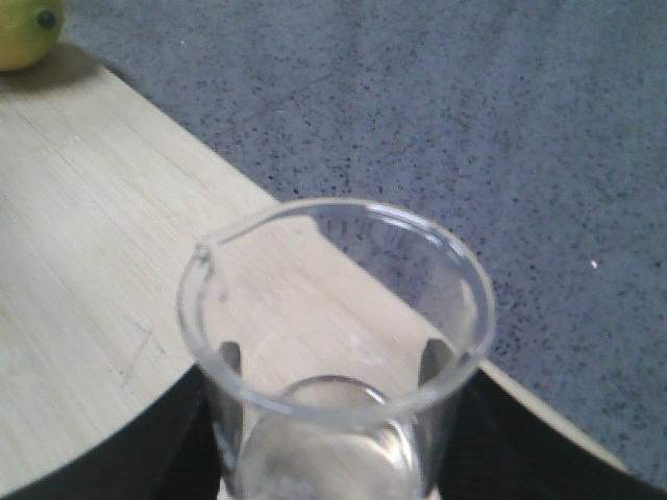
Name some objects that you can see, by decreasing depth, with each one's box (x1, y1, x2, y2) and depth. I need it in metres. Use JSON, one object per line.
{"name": "yellow lemon", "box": [0, 0, 65, 71], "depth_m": 0.234}
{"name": "wooden cutting board", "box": [0, 43, 622, 495], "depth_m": 0.203}

